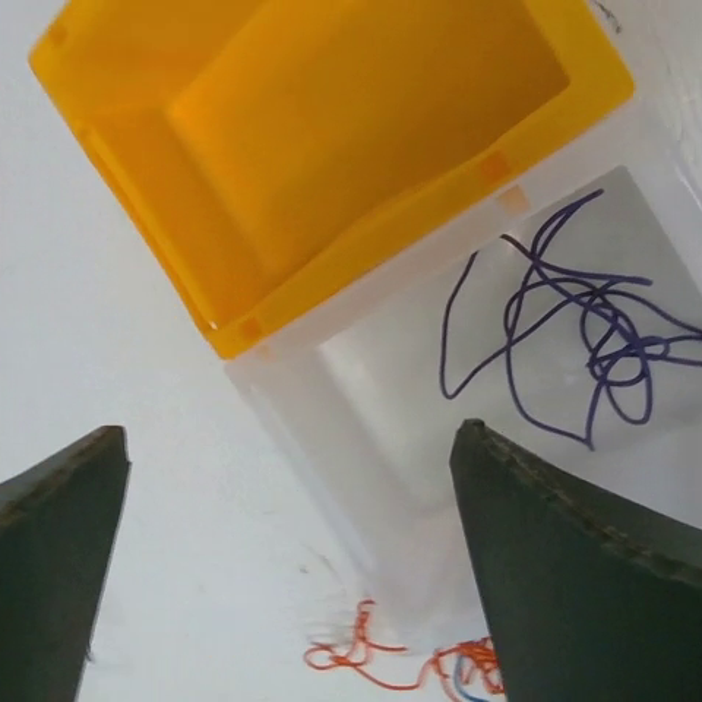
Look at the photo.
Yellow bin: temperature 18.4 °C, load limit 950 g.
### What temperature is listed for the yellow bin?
18.4 °C

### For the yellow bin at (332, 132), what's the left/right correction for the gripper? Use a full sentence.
Taken left-right from the claw, the yellow bin at (332, 132) is located 1.6cm right.

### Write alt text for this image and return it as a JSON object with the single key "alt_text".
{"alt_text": "Wrist-camera view of an open gripper above two bins, one yellow-orange and one whitish, with loose string in and around them"}

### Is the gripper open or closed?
The gripper is open.

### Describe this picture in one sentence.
A gripper's two dark fingers reach over a white surface with a yellow-orange bin, a clear or whitish bin holding tangled dark purple string, and some orange and blue string near the bottom edge.

